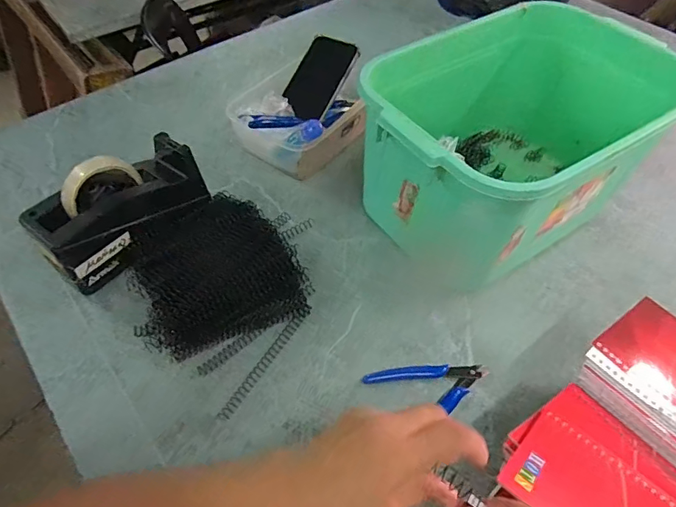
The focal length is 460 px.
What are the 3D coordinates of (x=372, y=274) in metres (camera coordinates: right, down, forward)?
(0.041, 0.027, 0.564)

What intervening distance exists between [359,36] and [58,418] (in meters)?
0.870

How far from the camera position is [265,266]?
0.537 m

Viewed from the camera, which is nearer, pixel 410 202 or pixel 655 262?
pixel 410 202

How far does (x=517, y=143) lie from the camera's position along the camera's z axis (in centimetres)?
72.0

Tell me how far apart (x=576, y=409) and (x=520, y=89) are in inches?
18.71

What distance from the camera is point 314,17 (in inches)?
39.10

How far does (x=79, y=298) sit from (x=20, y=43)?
2.134 meters

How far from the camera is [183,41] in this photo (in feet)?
4.542

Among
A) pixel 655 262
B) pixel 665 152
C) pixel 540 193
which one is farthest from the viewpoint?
pixel 665 152

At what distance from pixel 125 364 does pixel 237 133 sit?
0.367 m

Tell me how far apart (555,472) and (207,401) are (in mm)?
317

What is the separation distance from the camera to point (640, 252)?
601mm

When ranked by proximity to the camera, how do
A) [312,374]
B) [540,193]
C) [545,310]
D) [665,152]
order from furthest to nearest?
[665,152] > [545,310] > [312,374] > [540,193]

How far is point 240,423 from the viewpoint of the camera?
17.56 inches

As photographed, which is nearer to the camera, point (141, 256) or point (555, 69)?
point (141, 256)

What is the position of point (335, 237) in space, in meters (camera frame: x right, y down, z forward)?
(-0.005, -0.021, 0.594)

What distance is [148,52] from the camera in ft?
5.016

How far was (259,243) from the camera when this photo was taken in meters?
0.551

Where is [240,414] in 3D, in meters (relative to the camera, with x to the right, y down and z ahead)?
(-0.099, 0.163, 0.451)

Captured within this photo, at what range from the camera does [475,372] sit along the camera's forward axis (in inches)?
18.95

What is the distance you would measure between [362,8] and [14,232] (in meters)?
0.833
